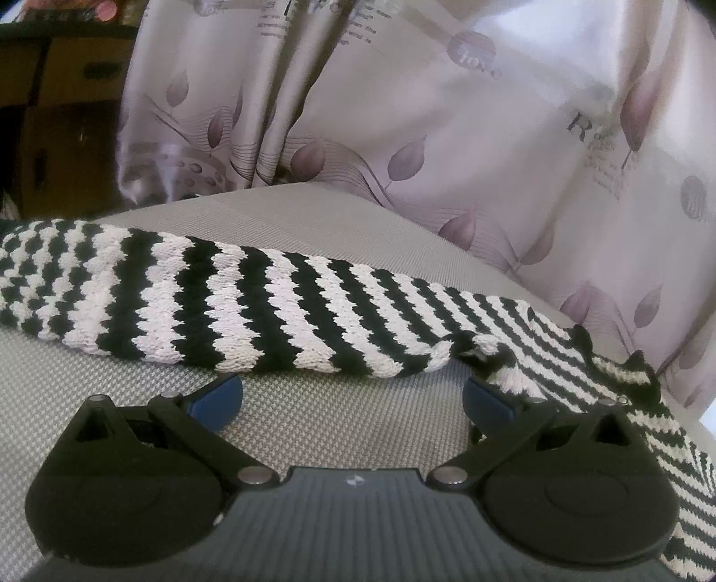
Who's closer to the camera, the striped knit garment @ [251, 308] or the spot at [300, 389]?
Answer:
the spot at [300, 389]
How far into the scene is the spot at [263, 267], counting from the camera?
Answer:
9.2 in
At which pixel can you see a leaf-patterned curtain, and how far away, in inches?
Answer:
[447, 134], 19.3 in
